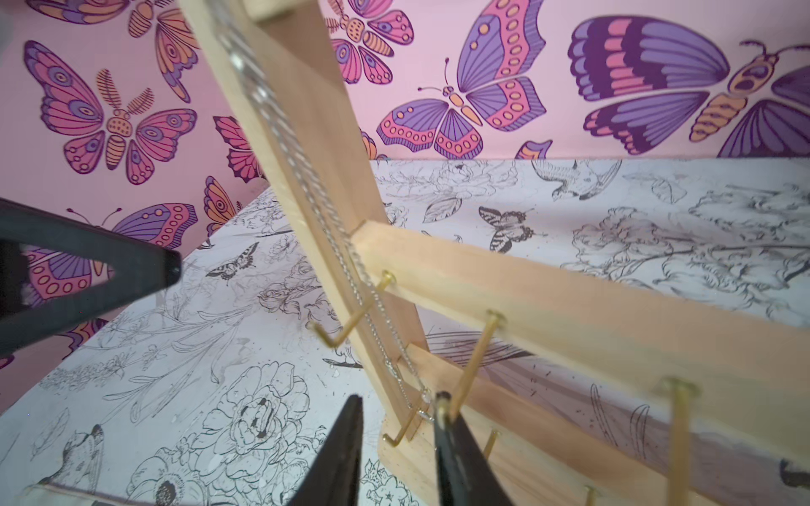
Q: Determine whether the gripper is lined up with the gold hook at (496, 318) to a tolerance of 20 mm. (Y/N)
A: N
